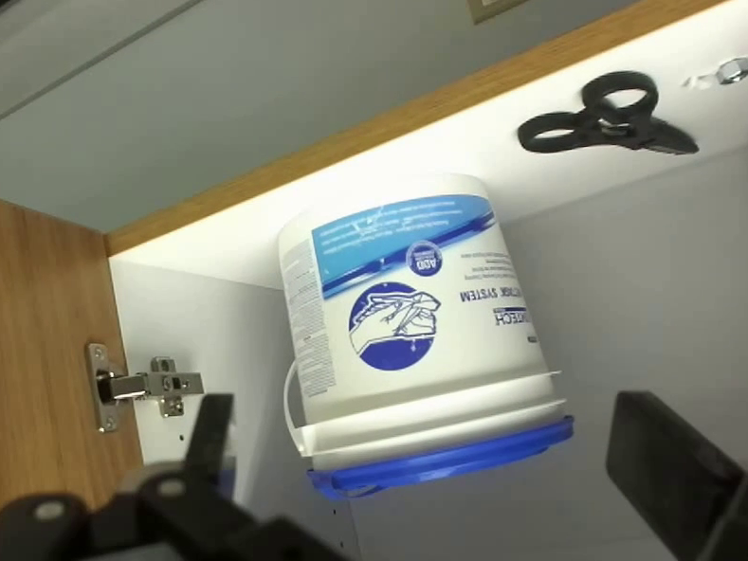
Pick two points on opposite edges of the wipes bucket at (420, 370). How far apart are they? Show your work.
Physical size ≈ 18.7 cm
Edges: (353, 195), (447, 475)
Apparent size = √((447 − 353)² + (475 − 195)²) = 295 px
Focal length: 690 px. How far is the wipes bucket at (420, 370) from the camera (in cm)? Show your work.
Depth = focal length × physical size / apparent size = 690 × 18.7 / 295 = 43.7 cm
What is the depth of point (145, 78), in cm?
93.7
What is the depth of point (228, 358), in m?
0.582
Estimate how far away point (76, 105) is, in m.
0.998
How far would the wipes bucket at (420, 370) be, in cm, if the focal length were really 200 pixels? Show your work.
Depth = focal length × physical size / apparent size = 200 × 18.7 / 295 = 12.7 cm
